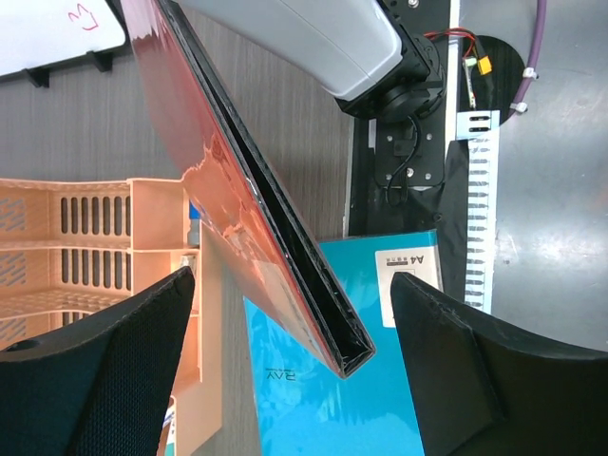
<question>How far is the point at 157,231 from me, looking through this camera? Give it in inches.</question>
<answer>18 inches</answer>
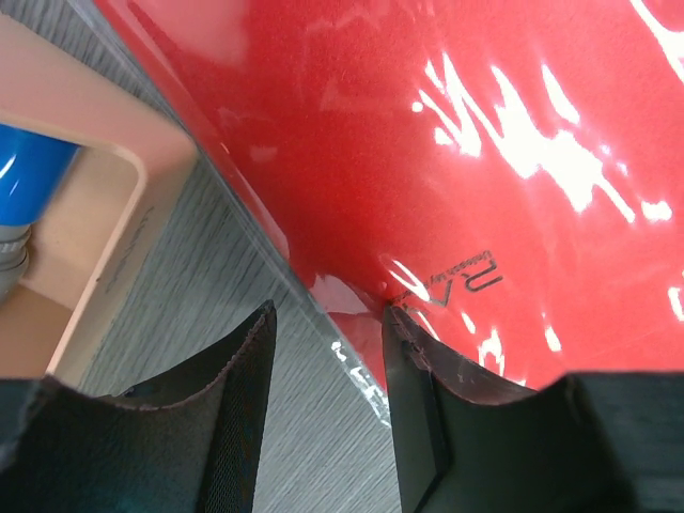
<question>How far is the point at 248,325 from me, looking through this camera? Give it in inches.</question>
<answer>5 inches</answer>
